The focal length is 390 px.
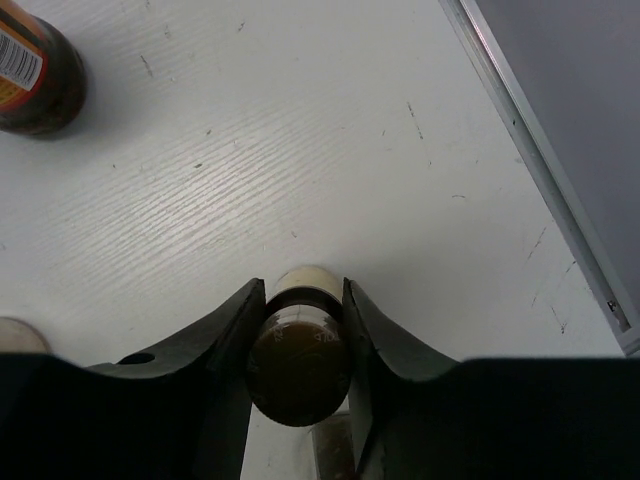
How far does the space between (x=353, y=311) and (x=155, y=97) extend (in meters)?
0.204

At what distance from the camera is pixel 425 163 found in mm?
258

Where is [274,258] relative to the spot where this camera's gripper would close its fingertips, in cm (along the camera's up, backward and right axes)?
(0.9, -10.1, -2.3)

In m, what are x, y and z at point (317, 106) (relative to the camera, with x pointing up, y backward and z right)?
(0.089, -0.250, -0.002)

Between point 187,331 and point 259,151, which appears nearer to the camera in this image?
point 187,331

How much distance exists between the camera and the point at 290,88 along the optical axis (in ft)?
0.815

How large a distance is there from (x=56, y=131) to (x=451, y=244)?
0.257 meters

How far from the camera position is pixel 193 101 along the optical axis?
243mm

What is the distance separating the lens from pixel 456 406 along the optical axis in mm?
39

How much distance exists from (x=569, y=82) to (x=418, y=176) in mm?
124

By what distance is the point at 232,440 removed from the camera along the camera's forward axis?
9.7 centimetres

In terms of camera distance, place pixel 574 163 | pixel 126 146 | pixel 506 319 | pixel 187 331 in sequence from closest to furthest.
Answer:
pixel 187 331
pixel 126 146
pixel 506 319
pixel 574 163

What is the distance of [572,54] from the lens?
255 mm

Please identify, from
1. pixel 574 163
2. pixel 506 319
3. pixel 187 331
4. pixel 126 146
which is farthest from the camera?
pixel 574 163

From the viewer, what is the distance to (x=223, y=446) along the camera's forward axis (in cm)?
8.8

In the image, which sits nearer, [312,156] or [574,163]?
[312,156]

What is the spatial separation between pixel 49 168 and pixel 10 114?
0.044 m

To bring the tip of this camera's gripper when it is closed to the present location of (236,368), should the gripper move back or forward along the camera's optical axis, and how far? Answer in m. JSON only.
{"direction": "back", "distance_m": 0.049}

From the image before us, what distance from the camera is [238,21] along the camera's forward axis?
244 mm

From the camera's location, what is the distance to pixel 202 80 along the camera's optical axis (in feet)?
0.798

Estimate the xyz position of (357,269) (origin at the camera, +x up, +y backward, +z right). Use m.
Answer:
(-0.015, -0.255, 0.024)

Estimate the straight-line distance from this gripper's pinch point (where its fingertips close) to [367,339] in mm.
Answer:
63

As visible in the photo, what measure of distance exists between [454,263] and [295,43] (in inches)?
6.94

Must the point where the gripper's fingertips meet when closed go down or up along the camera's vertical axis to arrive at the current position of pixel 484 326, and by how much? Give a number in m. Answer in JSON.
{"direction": "down", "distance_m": 0.038}

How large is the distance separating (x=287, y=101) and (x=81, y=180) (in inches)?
5.37

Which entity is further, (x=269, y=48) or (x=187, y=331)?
(x=269, y=48)

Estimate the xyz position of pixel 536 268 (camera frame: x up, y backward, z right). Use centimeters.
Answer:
(-1.5, -26.6, 14.8)
